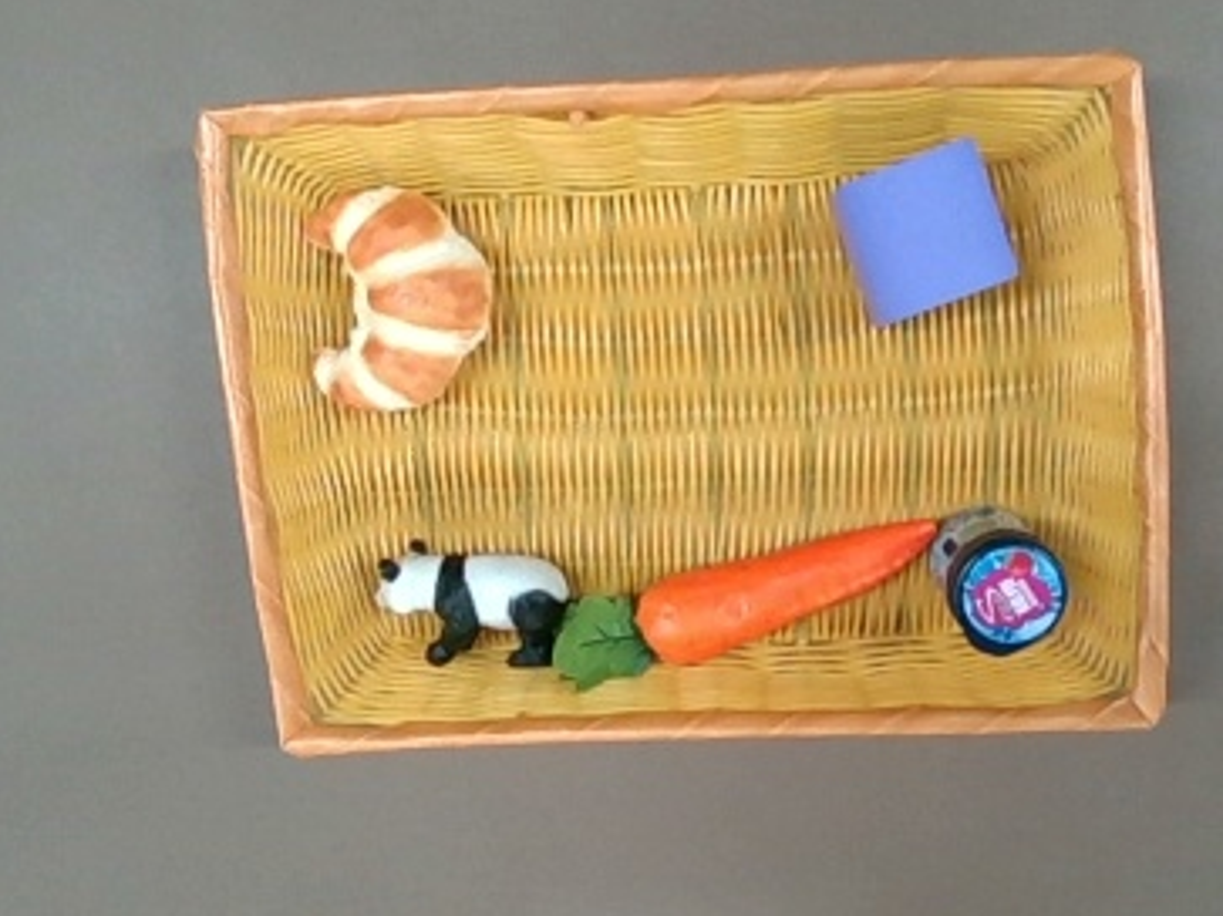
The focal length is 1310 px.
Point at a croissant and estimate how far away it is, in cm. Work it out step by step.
Position in the image: (422, 281)
Edges: (393, 186), (408, 408)
Size in the image = sqrt((408 - 393)**2 + (408 - 186)**2) = 223 px
Actual size ~ 9.8 cm
Depth = focal length * actual size / size in the image = 1310 * 9.8 / 223 = 57.6 cm
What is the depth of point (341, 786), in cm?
65.8
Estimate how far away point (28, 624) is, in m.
0.654
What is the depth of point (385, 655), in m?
0.625
